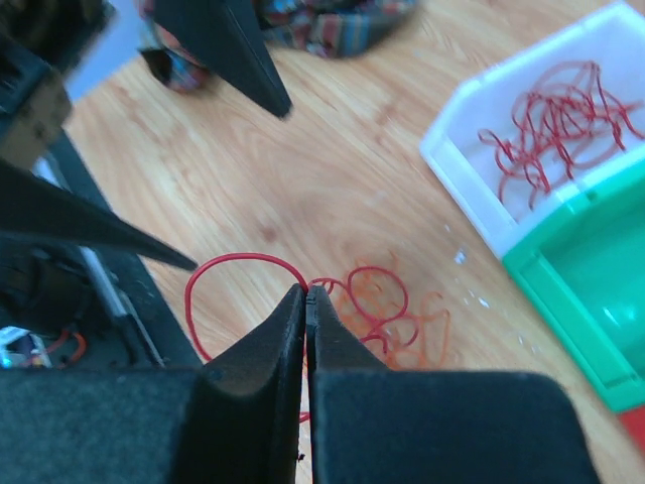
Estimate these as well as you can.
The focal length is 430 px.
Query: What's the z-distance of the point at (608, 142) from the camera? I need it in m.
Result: 0.355 m
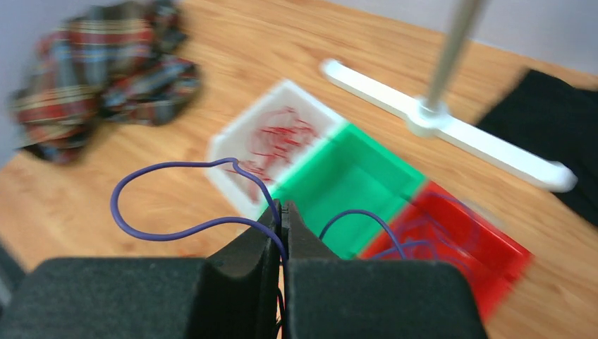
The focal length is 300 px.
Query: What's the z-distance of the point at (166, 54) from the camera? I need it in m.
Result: 0.563 m
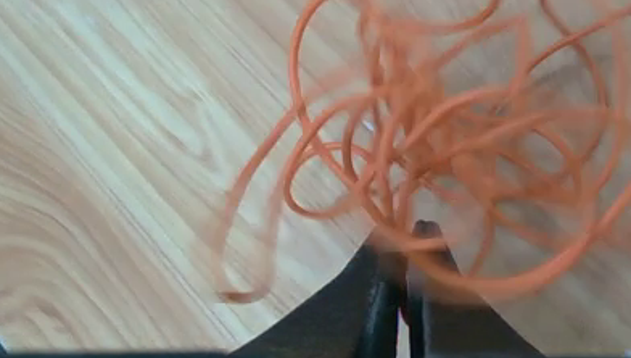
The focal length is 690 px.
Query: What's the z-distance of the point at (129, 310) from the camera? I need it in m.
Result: 0.203 m
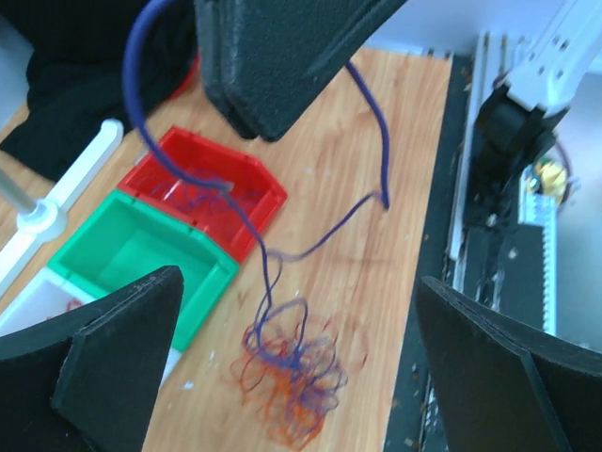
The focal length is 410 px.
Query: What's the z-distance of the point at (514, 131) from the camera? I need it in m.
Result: 0.462 m
